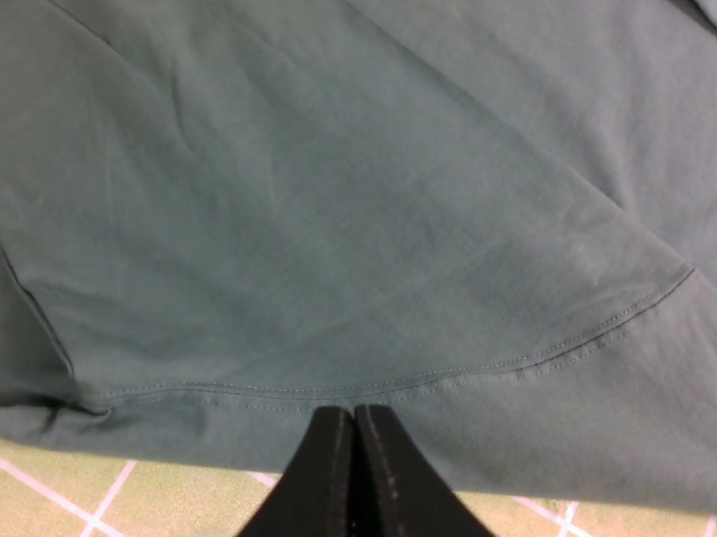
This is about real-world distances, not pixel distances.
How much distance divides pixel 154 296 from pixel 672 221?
0.226 m

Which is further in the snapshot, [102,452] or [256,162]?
[256,162]

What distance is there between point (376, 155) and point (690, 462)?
177 millimetres

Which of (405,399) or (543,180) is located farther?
(543,180)

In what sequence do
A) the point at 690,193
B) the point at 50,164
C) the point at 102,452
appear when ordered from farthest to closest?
the point at 690,193, the point at 50,164, the point at 102,452

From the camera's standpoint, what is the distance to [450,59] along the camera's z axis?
31.9 centimetres

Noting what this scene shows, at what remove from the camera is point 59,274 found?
255 mm

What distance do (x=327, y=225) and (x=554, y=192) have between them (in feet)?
0.339

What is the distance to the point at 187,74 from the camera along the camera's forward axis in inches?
11.82

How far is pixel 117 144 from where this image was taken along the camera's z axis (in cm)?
28.3

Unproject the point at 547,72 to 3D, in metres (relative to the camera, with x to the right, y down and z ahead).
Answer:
(0.088, -0.092, 0.325)

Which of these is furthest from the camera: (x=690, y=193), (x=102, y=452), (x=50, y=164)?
(x=690, y=193)

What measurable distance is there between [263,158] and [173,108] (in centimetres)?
4.5

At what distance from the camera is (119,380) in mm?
247

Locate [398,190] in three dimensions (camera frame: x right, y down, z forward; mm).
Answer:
(17, -34, 294)

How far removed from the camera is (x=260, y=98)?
0.988 feet

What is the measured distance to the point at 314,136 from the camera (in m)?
0.298

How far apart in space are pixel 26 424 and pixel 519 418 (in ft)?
0.592

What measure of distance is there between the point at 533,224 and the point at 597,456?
0.324ft

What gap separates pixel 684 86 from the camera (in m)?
0.339

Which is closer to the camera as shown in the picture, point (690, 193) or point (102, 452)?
point (102, 452)

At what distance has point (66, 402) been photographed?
0.794 ft

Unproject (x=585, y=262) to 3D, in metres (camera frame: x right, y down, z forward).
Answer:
(0.097, -0.003, 0.295)
